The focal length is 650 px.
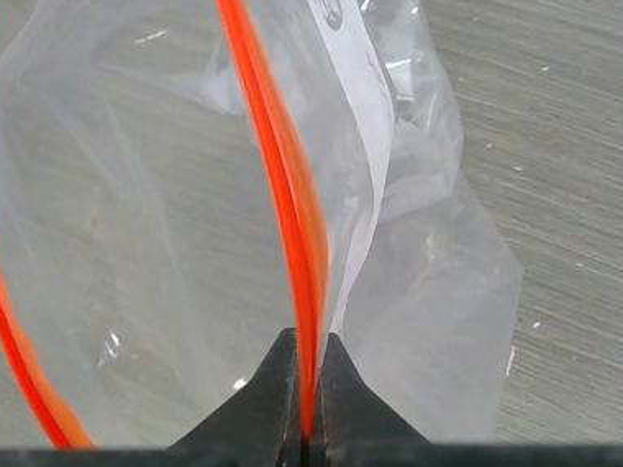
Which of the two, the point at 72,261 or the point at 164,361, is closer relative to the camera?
the point at 164,361

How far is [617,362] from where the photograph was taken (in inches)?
13.37

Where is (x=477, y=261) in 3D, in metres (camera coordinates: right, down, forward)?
(0.095, 0.016, 0.365)

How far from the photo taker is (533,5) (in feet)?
1.301

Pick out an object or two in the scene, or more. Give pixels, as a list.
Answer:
- zipper (266, 113)

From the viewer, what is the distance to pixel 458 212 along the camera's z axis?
0.373 metres

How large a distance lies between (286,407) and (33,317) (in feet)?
1.193

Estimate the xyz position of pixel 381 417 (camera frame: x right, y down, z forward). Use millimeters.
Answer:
(10, 26, 91)

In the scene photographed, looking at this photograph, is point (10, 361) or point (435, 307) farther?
point (10, 361)

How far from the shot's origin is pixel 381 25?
1.333ft

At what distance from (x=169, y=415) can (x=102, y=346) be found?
62 mm

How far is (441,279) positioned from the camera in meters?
0.366

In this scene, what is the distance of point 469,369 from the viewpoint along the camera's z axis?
13.90 inches

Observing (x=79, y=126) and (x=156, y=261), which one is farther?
(x=79, y=126)

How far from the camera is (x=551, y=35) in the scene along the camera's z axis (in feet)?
1.280

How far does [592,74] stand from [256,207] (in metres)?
0.214

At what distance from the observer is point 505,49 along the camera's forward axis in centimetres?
39.3

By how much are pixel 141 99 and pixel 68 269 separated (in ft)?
0.400
